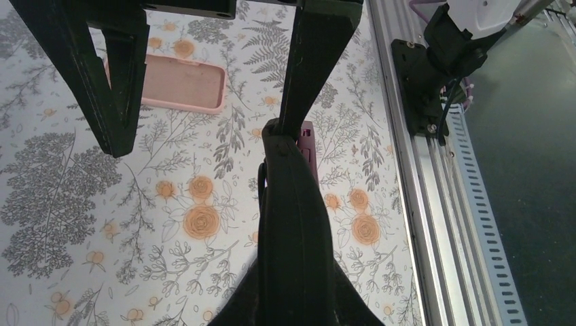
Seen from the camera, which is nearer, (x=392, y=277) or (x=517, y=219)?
(x=392, y=277)

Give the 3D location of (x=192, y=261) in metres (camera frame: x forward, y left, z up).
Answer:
(0.311, 0.102, -0.106)

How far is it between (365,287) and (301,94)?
302 mm

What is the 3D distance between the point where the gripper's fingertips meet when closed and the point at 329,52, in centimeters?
7.6

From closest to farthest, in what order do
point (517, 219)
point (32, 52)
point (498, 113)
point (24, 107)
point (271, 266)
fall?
1. point (271, 266)
2. point (24, 107)
3. point (32, 52)
4. point (517, 219)
5. point (498, 113)

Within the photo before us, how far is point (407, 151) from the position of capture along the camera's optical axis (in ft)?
1.469

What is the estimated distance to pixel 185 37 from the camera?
1.412 ft

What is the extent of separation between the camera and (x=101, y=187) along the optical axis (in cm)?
31.7

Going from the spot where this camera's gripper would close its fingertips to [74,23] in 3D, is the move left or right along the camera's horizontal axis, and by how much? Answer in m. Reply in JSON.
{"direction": "left", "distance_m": 0.084}

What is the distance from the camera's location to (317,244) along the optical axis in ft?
0.228

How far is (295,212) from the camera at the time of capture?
0.243 ft

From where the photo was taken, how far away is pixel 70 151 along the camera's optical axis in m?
0.324

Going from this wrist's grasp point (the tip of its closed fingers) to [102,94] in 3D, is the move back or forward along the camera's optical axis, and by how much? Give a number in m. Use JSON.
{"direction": "forward", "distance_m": 0.035}

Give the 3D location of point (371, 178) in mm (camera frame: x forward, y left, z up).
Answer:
(413, -116, -23)

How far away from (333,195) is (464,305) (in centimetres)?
21.3

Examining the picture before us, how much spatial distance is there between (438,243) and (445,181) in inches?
3.91

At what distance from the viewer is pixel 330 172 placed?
400mm

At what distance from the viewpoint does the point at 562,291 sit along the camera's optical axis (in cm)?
41.1

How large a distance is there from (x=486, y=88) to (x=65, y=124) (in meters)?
0.682

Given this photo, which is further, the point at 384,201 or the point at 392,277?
the point at 384,201

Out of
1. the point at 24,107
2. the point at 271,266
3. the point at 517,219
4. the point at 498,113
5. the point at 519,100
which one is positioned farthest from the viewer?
the point at 519,100

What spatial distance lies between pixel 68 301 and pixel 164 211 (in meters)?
0.114

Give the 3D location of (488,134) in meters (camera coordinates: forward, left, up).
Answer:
(0.509, -0.348, 0.049)

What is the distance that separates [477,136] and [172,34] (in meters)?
0.517

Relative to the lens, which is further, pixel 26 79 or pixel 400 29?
pixel 400 29

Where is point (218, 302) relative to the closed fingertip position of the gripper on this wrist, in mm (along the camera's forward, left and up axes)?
(206, 75, -110)

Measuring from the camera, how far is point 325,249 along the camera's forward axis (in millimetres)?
70
